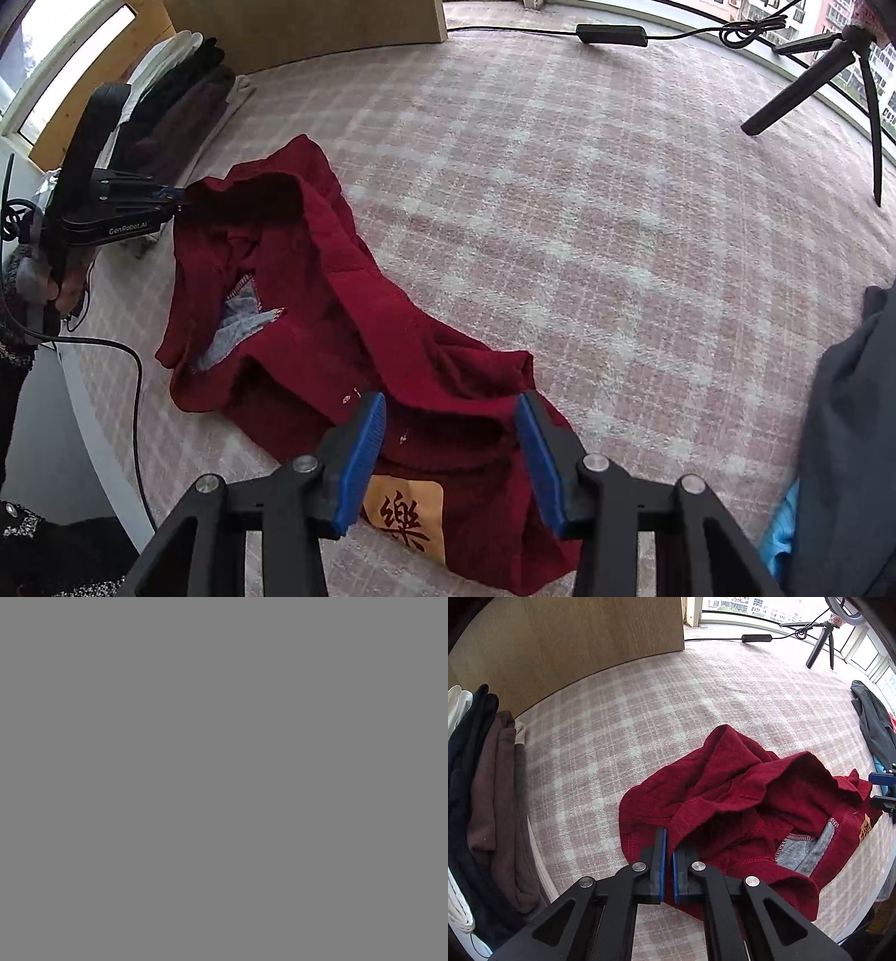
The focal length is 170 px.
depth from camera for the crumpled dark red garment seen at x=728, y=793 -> 120 millimetres
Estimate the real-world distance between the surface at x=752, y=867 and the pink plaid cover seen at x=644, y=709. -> 193 millimetres
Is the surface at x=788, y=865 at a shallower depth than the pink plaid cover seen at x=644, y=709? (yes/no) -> yes
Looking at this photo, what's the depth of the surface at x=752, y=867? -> 111 millimetres
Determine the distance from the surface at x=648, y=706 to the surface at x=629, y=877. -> 179 millimetres
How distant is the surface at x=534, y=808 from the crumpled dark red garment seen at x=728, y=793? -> 204 millimetres
